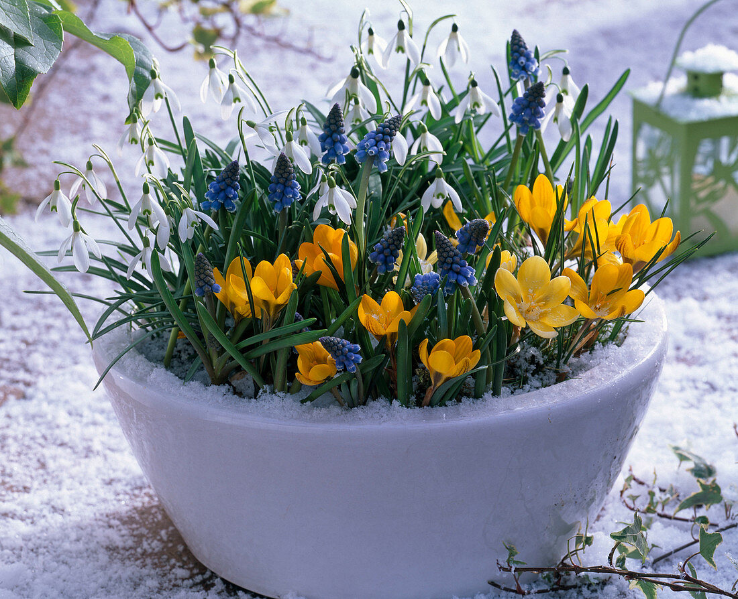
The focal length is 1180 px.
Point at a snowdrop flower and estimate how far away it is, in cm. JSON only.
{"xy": [151, 216], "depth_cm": 60.1}
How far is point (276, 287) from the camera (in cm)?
61.7
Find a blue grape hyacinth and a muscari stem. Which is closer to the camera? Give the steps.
Blue grape hyacinth: pixel (452, 264), depth ≈ 58.9 cm
Muscari stem: pixel (514, 161), depth ≈ 71.1 cm
Depths: 58.9 < 71.1
Closer: blue grape hyacinth
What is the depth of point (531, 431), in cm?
62.2
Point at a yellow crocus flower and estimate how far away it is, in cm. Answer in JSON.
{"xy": [535, 297], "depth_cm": 61.2}
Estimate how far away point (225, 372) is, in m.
0.659
